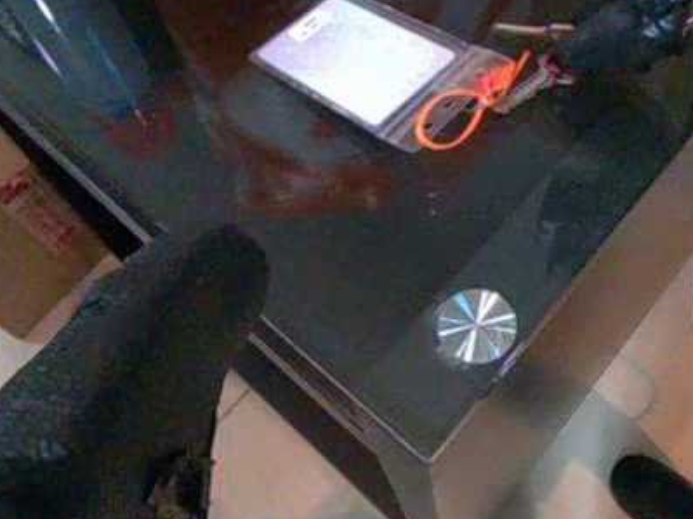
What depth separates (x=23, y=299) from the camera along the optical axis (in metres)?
1.041

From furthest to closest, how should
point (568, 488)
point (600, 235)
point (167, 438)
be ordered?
point (568, 488)
point (600, 235)
point (167, 438)

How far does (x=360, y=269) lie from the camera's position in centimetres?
28.8

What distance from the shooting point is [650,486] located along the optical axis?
697 mm

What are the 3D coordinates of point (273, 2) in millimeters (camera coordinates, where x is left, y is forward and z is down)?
(38, 362, -133)

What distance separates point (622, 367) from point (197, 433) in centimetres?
74.6

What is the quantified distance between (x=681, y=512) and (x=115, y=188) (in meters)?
0.621

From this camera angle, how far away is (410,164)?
303 millimetres

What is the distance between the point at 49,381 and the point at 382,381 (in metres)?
0.210

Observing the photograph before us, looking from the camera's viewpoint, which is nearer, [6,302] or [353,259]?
[353,259]

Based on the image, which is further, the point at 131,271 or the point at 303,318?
the point at 303,318

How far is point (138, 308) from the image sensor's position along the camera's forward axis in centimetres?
7.4

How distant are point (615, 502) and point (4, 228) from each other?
0.813 meters

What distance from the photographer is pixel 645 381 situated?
2.434ft

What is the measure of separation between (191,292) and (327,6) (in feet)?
0.968

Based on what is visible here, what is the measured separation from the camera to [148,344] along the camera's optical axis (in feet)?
0.235

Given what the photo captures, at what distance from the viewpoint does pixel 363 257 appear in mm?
290

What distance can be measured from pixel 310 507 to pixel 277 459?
64 millimetres

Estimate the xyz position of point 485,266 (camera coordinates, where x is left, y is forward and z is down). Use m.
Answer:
(-0.056, 0.278, 0.003)

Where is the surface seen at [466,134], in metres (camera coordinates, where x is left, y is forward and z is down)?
(-0.052, 0.302, -0.054)

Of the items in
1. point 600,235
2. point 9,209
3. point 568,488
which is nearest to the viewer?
point 600,235

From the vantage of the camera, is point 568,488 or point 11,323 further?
point 11,323

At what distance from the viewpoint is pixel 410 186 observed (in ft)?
0.980
